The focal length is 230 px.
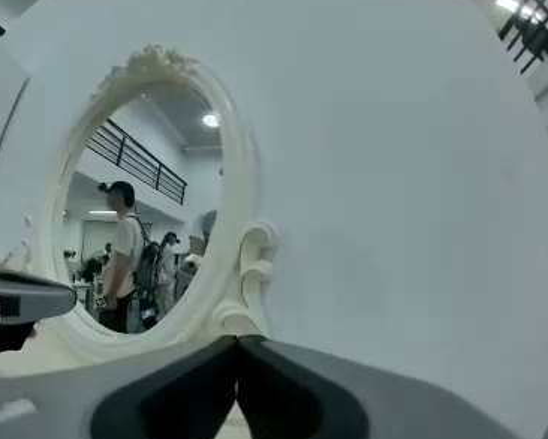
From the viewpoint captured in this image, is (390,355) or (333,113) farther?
(333,113)

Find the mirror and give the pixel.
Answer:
(150, 226)

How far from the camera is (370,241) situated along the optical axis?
354mm

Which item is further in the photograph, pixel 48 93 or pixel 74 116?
pixel 48 93

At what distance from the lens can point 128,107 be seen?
1.534 feet

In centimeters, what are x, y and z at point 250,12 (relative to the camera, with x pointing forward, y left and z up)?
(47.7, 4.2, 55.1)

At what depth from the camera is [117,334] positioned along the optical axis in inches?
12.88

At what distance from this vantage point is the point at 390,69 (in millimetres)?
421

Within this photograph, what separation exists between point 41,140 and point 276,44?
27.97 inches

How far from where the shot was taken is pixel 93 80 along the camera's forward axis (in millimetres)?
465

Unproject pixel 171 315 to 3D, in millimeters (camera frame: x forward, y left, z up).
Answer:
(315, 158, -152)

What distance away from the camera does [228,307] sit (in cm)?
31.7

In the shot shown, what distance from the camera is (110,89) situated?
42.6 centimetres

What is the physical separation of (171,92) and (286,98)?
0.280 m

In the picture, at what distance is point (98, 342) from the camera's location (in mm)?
305

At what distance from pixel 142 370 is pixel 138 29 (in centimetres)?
87.3

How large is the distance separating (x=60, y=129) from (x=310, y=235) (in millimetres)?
691

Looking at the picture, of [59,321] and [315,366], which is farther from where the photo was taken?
[59,321]
